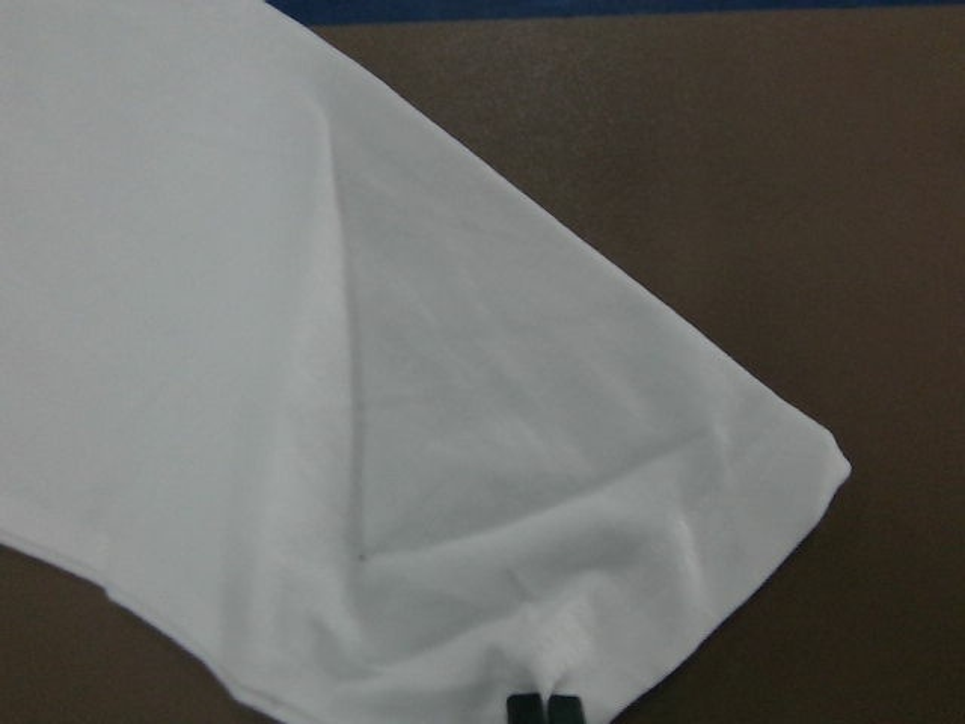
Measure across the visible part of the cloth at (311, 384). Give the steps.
Physical size ≈ 14.0 cm
Endpoints: (134, 611), (484, 164)
Apparent size = sqrt((484 - 134)^2 + (611 - 164)^2) = 568 px
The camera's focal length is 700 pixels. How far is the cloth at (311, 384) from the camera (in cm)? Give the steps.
Distance from the camera = focal length * physical size / apparent size = 700 * 14.0 / 568 = 17.3 cm
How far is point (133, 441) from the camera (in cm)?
17.4
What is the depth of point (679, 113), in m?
0.184
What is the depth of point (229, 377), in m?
0.176
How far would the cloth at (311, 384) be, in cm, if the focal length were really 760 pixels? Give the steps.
Distance from the camera = focal length * physical size / apparent size = 760 * 14.0 / 568 = 18.7 cm
